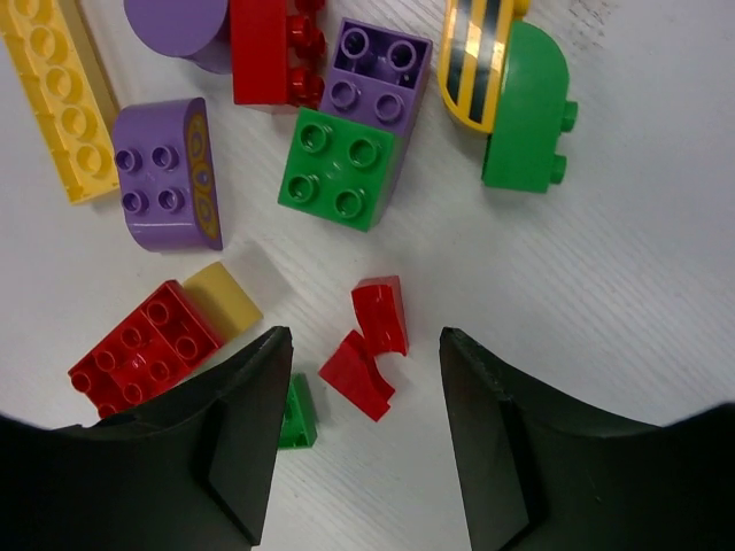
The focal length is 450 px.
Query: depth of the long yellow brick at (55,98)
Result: Maybe 7.2 in.
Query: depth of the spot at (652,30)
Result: Maybe 5.7 in.
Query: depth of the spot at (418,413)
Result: Maybe 7.6 in.
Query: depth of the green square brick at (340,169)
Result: Maybe 5.4 in.
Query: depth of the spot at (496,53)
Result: Maybe 5.1 in.
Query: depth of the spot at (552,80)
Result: Maybe 5.1 in.
